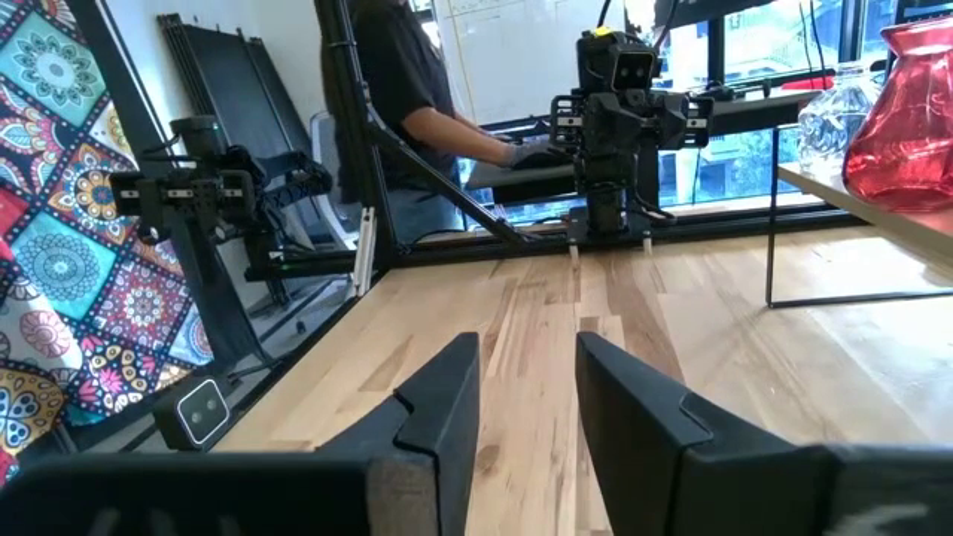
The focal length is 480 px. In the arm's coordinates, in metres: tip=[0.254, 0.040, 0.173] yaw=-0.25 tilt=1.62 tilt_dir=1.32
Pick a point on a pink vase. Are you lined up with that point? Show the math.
Pink vase: pixel (898, 164)
Where the gripper would land if it went straight down: below the image
Error right in the image ≈ 0.229 m
Error up in the image ≈ 0.184 m
Image right, in the arm's axes = (cos(yaw), sin(yaw)) = (cos(-0.25), sin(-0.25)) = (0.969, -0.247)
Image up, in the arm's axes = (-sin(yaw), cos(yaw)) = (0.247, 0.969)
Move = error right · image right + error up · image up = 0.229 · (0.969, -0.247) + 0.184 · (0.247, 0.969) = (0.267, 0.122) m
Target = tip + move = (0.254, 0.040) + (0.267, 0.122) = (0.521, 0.162) m
Length of the move = √(0.267² + 0.122²) = 0.294 m
Lined up (within 0.02 m)? 0.294 ≥ 0.02, so no
